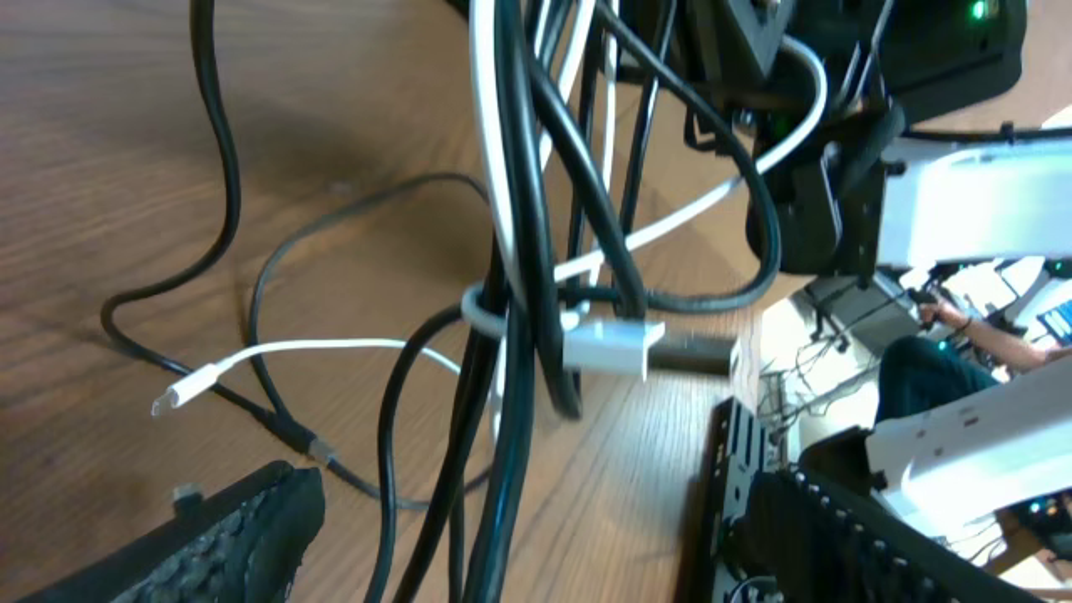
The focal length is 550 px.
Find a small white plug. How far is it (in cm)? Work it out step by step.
Pixel: (191, 382)
Edge pixels: (151, 411), (220, 367)
Size in pixels = sqrt((220 - 151)**2 + (411 - 367)**2) = 82 px
Real size ~ 4.1 cm
Distance = focal length * real size / size in pixels = 550 * 4.1 / 82 = 27.5 cm
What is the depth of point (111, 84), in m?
0.370
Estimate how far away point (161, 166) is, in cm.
35.9
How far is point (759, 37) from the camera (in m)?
0.170
